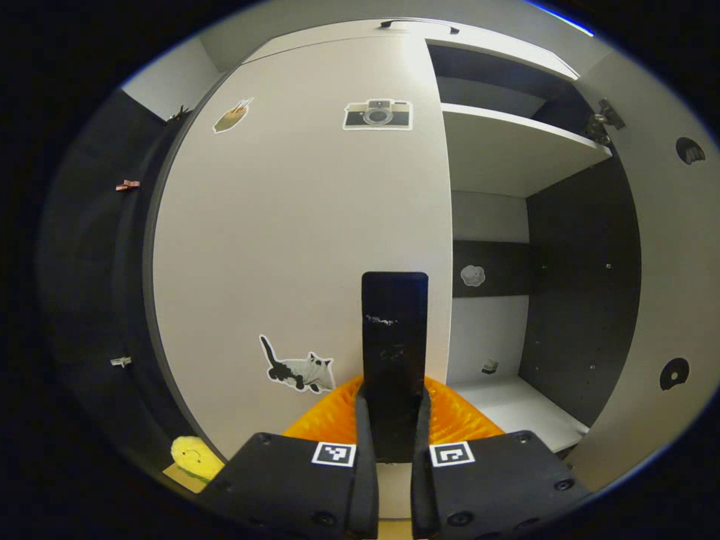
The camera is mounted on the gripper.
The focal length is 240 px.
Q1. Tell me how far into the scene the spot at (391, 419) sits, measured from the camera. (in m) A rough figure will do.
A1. Roughly 0.10 metres

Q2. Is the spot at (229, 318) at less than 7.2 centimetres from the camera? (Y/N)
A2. N

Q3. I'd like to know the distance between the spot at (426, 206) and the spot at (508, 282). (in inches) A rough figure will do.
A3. Roughly 15 inches

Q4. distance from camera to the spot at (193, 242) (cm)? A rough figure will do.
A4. Roughly 16 centimetres

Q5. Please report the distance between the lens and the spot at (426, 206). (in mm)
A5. Roughly 141 millimetres

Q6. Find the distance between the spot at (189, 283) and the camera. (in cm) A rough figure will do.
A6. Roughly 16 centimetres

